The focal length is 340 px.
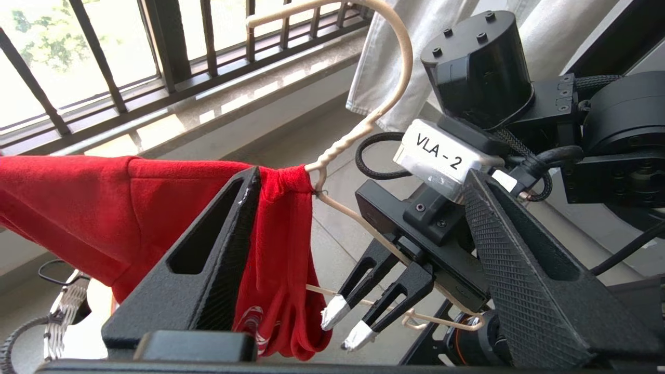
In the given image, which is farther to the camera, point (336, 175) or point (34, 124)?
point (336, 175)

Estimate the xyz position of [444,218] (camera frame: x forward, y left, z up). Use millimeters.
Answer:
(222, -73, -17)

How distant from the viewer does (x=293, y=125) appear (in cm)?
132.8

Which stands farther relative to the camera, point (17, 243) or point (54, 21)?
point (17, 243)

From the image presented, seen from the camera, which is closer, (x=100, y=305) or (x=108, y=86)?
(x=100, y=305)

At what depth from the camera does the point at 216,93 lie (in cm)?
101.5

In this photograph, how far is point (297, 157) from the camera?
51.27 inches

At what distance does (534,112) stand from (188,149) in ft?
3.128

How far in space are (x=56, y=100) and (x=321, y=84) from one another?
791mm

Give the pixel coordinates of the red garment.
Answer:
(78, 202)

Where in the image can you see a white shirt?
[394,52]

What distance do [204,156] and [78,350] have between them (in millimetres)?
617

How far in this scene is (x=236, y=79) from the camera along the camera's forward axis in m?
1.035

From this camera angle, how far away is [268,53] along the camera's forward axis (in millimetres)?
1077

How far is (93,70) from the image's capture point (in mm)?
782

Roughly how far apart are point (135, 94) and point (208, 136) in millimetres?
214

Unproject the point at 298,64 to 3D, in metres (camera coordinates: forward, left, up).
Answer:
(1.172, 0.119, 0.446)

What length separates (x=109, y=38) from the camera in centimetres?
76.4

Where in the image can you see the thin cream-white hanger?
[364, 130]

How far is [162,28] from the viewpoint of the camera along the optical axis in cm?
78.5
